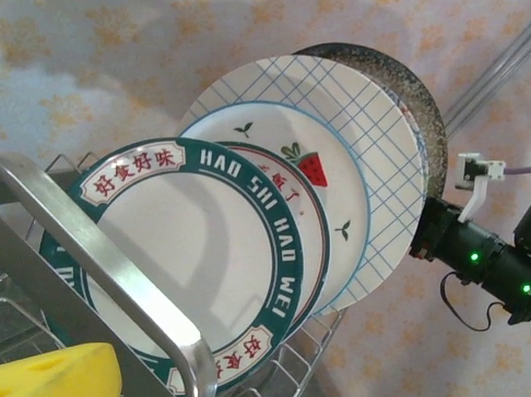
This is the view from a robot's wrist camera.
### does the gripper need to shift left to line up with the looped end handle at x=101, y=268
yes

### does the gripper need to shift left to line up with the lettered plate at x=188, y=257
yes

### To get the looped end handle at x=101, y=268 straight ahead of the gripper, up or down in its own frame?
down

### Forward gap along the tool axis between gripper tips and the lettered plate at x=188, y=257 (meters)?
about 0.186 m

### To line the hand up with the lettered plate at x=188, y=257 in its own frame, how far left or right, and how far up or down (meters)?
left by 0.100 m, then down by 0.095 m

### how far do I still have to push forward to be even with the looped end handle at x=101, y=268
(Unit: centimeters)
about 10.9 cm

